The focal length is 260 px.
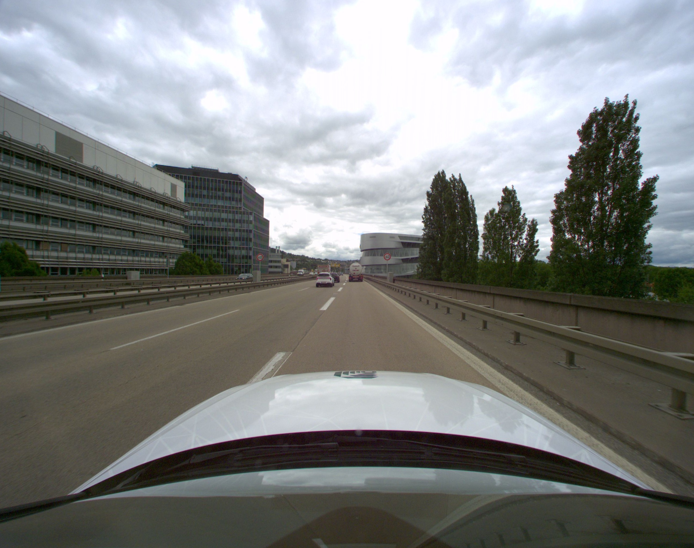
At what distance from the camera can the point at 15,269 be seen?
25.9m

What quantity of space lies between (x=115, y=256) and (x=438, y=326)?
71.9 meters

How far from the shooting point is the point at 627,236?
1502cm

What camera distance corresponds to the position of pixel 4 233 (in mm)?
37823

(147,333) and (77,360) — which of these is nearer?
(77,360)

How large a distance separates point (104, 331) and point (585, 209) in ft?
77.5

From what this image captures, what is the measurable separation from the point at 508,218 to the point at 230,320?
88.5 ft

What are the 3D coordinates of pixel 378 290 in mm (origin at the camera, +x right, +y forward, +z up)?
(2442, 23559, -1619)

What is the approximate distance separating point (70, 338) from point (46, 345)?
616 mm

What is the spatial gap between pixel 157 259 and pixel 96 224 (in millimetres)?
17125

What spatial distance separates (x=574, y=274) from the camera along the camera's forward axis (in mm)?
16984

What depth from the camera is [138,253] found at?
61.3 meters

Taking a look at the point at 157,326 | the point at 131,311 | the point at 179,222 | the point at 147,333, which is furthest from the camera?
the point at 179,222

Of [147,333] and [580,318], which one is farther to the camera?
[147,333]

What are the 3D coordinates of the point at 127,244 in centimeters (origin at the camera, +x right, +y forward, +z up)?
(-4919, 5686, 610)

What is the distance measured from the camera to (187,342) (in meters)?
5.91

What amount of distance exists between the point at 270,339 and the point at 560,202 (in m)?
21.3

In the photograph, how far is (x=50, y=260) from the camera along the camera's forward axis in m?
43.2

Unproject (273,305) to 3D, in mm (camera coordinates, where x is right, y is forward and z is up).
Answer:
(-3896, 12921, -1615)

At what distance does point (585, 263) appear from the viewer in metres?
16.7

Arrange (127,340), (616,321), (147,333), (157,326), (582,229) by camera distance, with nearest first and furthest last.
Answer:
(616,321), (127,340), (147,333), (157,326), (582,229)

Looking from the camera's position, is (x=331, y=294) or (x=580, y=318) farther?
(x=331, y=294)

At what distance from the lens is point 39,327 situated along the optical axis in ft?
24.6
